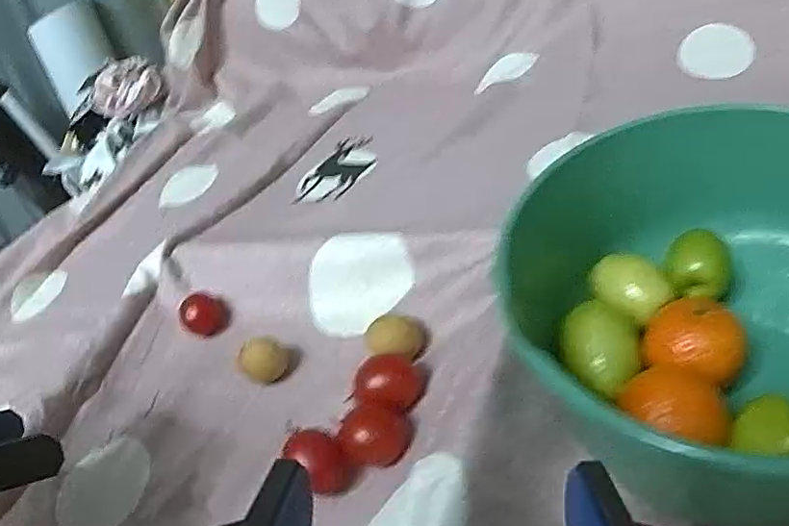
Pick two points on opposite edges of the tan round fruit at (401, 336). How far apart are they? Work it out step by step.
Real size ≈ 3.1 cm
Edge pixels: (366, 331), (426, 340)
Apparent size = √((426 − 366)² + (340 − 331)²) = 61 px
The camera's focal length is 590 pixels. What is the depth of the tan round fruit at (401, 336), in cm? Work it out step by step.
Distance from the camera = focal length × real size / apparent size = 590 × 3.1 / 61 = 30.0 cm
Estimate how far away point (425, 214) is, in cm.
39.4
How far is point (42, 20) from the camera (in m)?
0.937
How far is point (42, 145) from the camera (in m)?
1.221
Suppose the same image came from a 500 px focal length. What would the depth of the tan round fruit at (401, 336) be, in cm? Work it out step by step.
Distance from the camera = focal length × real size / apparent size = 500 × 3.1 / 61 = 25.4 cm
